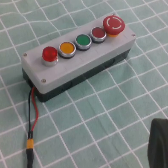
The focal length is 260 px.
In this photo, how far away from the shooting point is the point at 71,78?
433 mm

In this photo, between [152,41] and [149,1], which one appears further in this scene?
[149,1]

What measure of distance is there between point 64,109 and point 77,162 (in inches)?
3.56

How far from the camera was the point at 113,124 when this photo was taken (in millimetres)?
443

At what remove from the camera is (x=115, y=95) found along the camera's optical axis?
0.472 meters

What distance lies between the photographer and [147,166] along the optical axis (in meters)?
0.417

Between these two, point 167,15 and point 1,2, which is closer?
point 1,2

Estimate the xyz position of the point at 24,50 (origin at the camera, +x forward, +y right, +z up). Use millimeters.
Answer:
(492, -115, 64)

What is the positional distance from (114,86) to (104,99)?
0.035m

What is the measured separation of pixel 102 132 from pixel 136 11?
30.0 cm

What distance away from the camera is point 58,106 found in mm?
446

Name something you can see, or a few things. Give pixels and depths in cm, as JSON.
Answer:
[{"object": "switch box", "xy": [78, 58], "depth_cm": 42.4}]

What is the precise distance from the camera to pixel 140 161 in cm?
41.9

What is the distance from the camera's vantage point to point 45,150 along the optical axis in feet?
1.331

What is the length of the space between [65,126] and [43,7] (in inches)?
10.71

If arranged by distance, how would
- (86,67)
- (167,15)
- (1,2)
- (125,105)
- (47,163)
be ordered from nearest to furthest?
(47,163) → (86,67) → (125,105) → (1,2) → (167,15)

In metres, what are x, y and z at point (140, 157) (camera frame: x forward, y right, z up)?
(0.422, 0.090, -0.118)

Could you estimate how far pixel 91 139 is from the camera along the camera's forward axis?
425 mm
